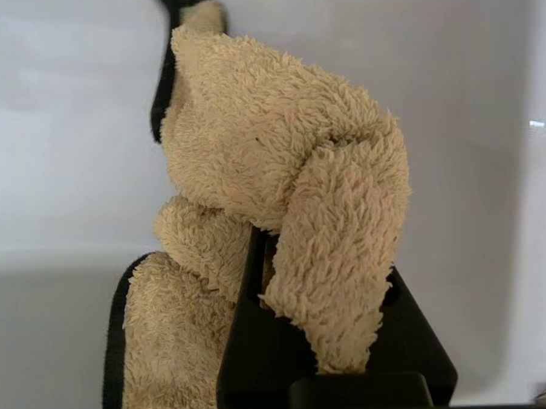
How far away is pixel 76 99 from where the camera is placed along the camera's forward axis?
9.04 inches

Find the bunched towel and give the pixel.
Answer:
[277,140]

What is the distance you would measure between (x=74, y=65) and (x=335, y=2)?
15.4cm

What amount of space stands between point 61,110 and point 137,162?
0.055m

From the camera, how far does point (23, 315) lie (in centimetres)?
21.4

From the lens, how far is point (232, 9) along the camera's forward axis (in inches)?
8.46

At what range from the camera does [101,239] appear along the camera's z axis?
0.232m

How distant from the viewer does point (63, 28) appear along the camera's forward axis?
8.94 inches

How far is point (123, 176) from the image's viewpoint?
23.1 centimetres

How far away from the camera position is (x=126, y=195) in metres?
0.231

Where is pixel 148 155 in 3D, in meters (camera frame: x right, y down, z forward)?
(-0.073, -0.029, 0.230)

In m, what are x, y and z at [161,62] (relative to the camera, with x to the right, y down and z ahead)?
(-0.064, -0.082, 0.224)

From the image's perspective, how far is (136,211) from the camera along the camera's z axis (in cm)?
23.1

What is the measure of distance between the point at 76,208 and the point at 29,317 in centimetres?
6.5
